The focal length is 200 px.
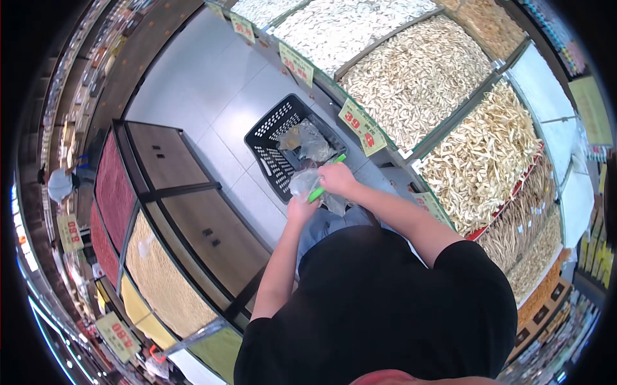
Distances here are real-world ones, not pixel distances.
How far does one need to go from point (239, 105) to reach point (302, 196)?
4.619 ft

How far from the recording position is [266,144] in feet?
3.95

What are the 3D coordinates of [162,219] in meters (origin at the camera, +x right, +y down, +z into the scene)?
(-0.811, 0.100, 0.800)

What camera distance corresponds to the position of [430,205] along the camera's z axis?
0.65 meters

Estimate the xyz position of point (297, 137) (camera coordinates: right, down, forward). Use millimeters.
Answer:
(-139, -428, 1289)

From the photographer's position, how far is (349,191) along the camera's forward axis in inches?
21.72

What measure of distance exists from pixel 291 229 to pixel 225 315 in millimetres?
591

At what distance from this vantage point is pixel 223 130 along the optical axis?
5.118 feet

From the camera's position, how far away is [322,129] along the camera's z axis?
1.30 metres

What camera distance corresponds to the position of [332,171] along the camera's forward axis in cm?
59.7

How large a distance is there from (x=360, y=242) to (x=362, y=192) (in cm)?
13.5

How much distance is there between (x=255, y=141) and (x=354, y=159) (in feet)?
2.32

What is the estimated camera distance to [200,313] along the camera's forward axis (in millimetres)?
749

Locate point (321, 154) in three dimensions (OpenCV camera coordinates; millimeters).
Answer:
(24, -306, 1283)

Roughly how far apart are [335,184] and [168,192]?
41.28 inches

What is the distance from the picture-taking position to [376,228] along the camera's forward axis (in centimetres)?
52.8

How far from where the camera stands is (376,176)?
141.9cm
